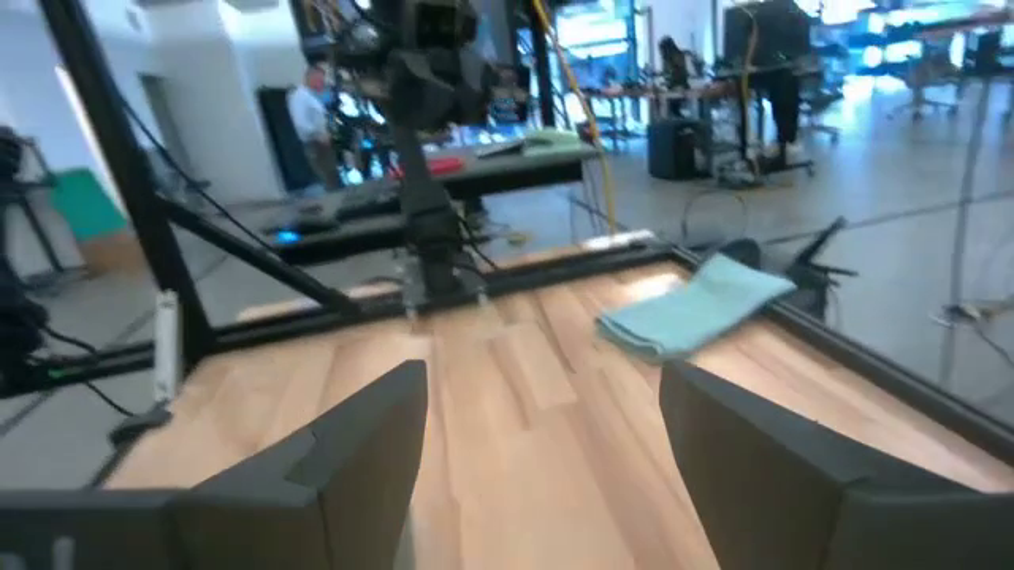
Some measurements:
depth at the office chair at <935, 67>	4.97 metres
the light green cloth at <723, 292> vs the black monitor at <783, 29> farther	the black monitor
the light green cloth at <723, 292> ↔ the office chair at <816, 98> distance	5.82 metres
